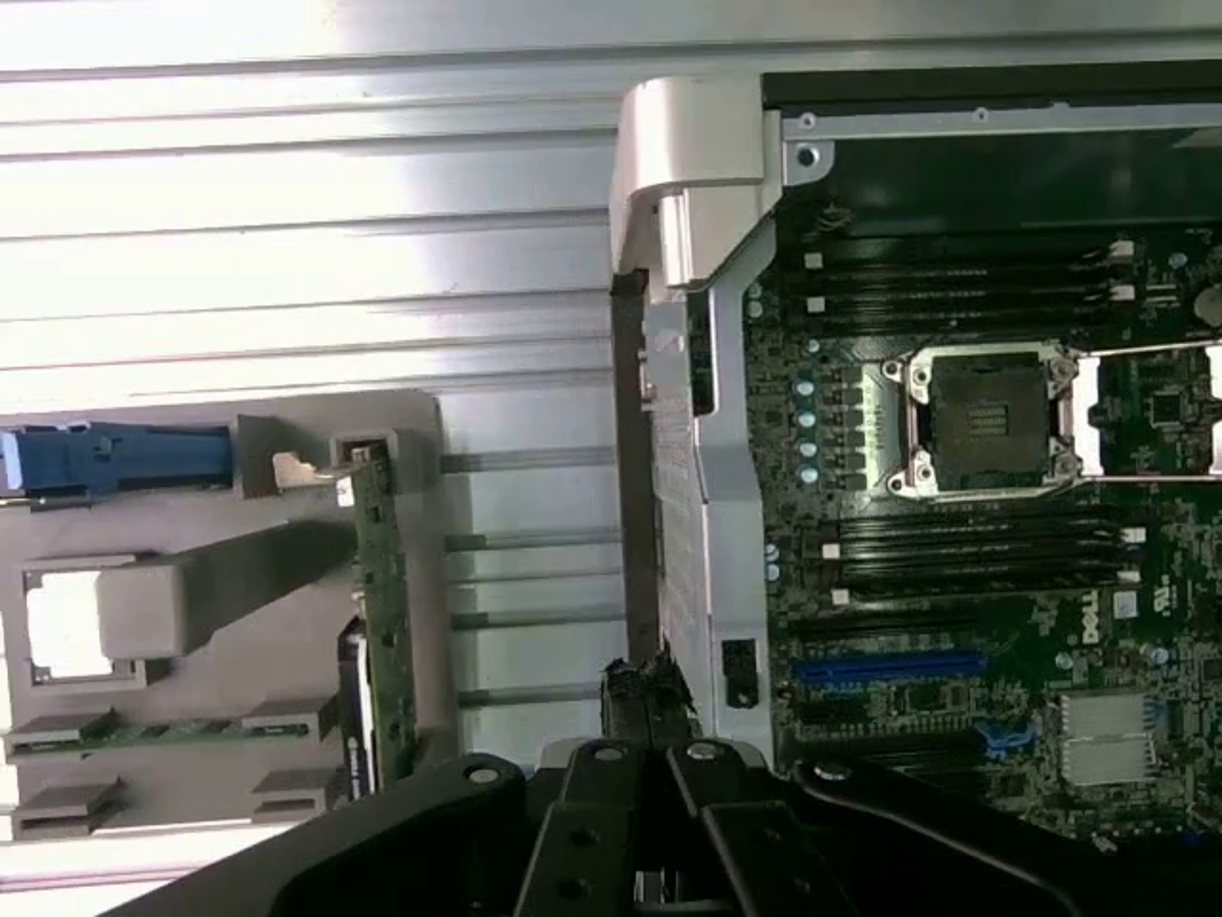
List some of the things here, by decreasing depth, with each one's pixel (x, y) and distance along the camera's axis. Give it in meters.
- green circuit board: [1051, 658], 0.370 m
- blue plastic part: [856, 669], 0.365 m
- blue plastic part: [999, 742], 0.358 m
- green circuit board: [109, 732], 0.356 m
- green circuit board: [380, 572], 0.312 m
- blue plastic part: [92, 459], 0.236 m

